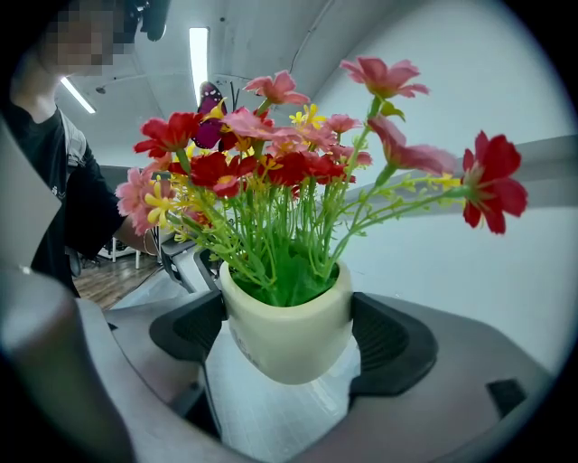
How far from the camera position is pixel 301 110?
1737 millimetres

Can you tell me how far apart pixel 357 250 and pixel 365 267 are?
0.13 m

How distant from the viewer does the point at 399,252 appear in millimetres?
560

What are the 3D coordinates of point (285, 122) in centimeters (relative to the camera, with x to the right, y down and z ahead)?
(-0.5, -178.5, 202.7)

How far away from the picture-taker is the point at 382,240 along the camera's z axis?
66.7 centimetres

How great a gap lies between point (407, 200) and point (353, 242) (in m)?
0.43

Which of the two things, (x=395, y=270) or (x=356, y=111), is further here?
(x=356, y=111)

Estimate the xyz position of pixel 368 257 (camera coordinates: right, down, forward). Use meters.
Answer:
(0.489, 0.186, 0.735)

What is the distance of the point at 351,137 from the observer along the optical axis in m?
0.79

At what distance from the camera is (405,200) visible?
1.838 feet

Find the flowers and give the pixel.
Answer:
(290, 172)

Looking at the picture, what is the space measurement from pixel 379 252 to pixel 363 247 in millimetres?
119

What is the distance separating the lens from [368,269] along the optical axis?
712 millimetres

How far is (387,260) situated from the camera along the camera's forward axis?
61.3cm

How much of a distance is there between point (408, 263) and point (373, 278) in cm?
22.2

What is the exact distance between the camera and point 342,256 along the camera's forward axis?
3.054 feet
